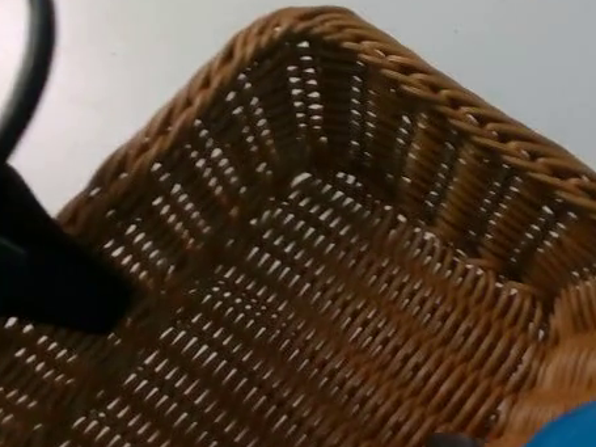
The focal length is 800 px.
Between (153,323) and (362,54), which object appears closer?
(362,54)

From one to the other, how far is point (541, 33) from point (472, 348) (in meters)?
0.235

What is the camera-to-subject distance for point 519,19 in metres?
0.524

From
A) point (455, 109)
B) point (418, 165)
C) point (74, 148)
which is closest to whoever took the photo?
point (455, 109)

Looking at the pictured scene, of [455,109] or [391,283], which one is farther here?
[391,283]

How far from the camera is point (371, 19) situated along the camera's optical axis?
53.4 cm

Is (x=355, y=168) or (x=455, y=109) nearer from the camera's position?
(x=455, y=109)

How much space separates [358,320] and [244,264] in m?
0.066

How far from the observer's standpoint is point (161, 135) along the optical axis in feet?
1.086

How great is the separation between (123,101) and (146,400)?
8.43 inches

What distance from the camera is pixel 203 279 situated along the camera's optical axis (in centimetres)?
40.7

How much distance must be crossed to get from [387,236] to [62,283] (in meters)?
0.187

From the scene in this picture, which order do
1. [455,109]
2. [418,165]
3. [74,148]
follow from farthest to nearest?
[74,148] > [418,165] > [455,109]

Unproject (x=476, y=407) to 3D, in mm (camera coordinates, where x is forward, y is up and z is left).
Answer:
(373, -87, -84)

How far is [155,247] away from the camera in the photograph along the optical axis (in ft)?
1.193

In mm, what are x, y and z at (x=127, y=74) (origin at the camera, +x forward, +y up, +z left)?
(527, 96, 109)

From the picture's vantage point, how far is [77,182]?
49.5 cm

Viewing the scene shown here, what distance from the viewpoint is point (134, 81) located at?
0.524 meters

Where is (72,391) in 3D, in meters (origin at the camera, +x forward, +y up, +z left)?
(0.370, -0.078, 0.104)

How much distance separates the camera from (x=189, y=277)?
0.399 meters

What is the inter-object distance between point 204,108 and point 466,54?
235 millimetres

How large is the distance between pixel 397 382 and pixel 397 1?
0.271 meters

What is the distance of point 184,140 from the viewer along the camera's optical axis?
1.121ft
